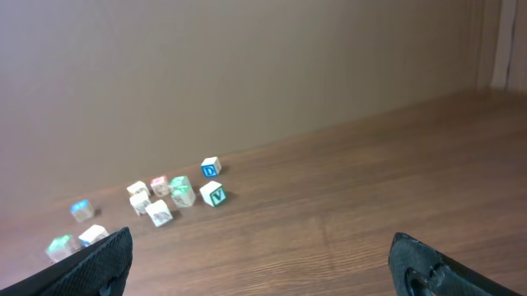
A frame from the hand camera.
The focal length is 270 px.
Measured left/right from the fingertips, the pale cube at pixel (158, 210) sits 17 cm left.
Along the tool axis, the pale cube at pixel (158, 210) sits beyond the tool tip by 28 cm.
